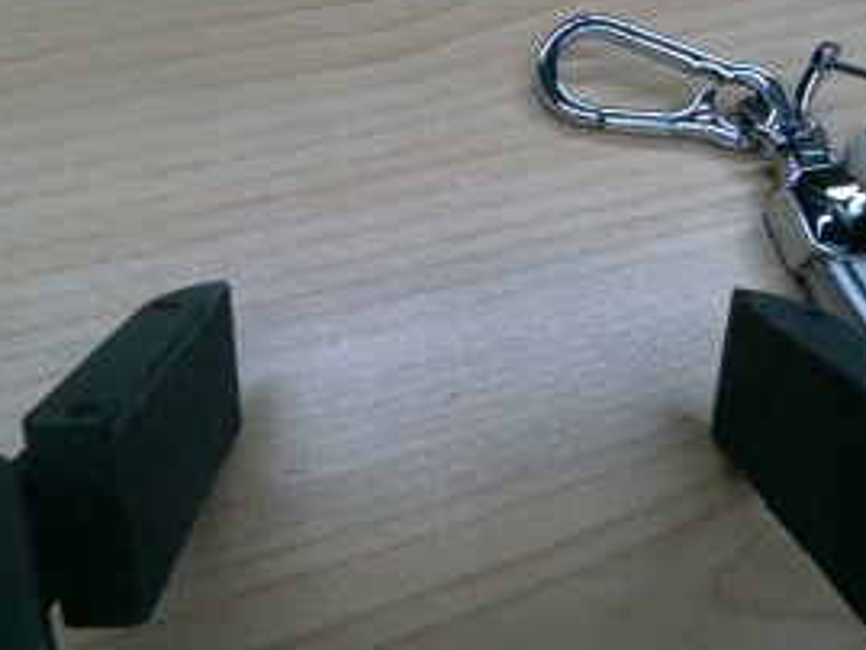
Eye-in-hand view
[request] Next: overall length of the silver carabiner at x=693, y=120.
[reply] 4.6cm.
